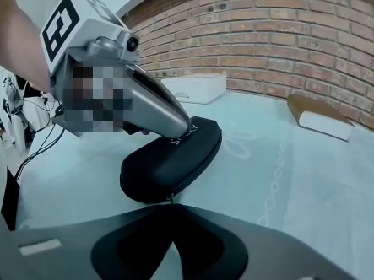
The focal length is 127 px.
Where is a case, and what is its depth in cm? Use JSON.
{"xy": [170, 156], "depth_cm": 11.9}
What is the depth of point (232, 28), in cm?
46.7
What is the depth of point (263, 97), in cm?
47.8
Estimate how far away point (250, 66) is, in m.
0.513
